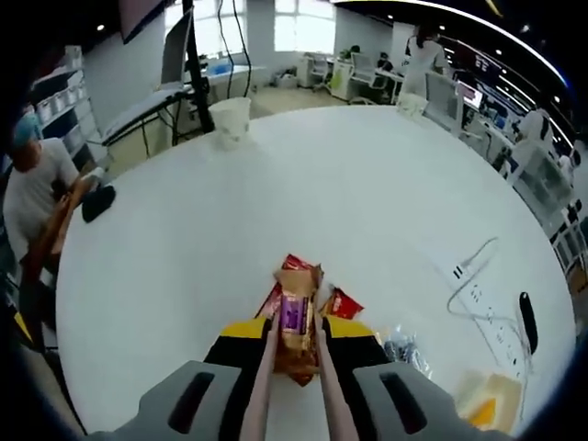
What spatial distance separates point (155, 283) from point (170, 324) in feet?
0.170

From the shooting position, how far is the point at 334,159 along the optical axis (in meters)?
0.301

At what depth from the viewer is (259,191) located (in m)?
0.250

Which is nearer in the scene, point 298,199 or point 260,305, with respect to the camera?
point 260,305

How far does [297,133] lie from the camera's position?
357mm

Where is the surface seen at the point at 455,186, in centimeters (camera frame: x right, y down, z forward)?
(30.9, -7.9, 28.1)

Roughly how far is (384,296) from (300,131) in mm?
336

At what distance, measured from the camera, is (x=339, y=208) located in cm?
23.4

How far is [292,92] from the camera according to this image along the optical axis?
3238 mm

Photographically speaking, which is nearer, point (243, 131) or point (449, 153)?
point (243, 131)

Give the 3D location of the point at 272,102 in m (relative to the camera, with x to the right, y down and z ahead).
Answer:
(-0.412, -2.104, 2.769)

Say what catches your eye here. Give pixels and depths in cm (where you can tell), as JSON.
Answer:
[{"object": "brown-and-purple packet", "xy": [297, 318], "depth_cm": 12.6}, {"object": "power strip", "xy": [478, 299]}, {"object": "white paper cup", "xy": [230, 118], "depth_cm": 26.9}, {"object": "round white table", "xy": [276, 194], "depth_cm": 24.6}]

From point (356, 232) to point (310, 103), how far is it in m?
3.258

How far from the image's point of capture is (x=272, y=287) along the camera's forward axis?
6.79 inches

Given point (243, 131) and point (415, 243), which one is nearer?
point (415, 243)

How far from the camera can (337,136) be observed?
356 mm

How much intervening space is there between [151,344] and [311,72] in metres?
4.577

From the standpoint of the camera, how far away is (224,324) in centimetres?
14.8
